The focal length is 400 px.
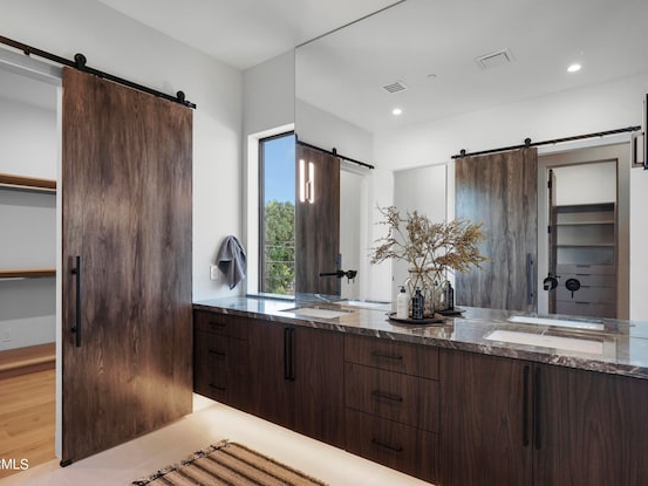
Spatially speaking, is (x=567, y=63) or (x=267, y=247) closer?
(x=567, y=63)

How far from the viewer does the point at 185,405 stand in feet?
9.56

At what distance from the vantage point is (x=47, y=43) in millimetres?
2235

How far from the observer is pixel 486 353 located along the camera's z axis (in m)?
1.65

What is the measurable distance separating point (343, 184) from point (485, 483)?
1859 mm

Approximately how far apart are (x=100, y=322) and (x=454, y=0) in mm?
2840

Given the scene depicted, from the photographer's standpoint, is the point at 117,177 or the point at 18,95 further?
the point at 18,95

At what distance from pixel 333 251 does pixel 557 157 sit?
148 cm

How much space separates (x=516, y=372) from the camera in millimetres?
1595

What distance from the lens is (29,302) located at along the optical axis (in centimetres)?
426

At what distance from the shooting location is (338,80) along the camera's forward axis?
2797 mm

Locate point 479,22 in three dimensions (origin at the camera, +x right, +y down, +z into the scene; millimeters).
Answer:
(869, -1228, 2209)

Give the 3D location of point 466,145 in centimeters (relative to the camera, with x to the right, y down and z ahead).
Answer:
(81, -55, 223)

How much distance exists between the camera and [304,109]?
304 cm

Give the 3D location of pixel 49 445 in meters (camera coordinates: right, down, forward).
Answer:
(-1.73, 1.28, 2.48)

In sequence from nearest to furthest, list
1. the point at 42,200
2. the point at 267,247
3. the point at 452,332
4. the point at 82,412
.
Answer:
the point at 452,332, the point at 82,412, the point at 267,247, the point at 42,200

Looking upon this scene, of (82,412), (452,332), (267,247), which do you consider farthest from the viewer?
(267,247)

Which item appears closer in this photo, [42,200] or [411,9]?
[411,9]

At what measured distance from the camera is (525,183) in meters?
2.09

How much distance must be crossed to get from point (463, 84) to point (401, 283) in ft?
3.99

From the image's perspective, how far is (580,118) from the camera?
6.32 feet

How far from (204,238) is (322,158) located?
115cm

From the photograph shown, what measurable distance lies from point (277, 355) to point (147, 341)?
0.95m
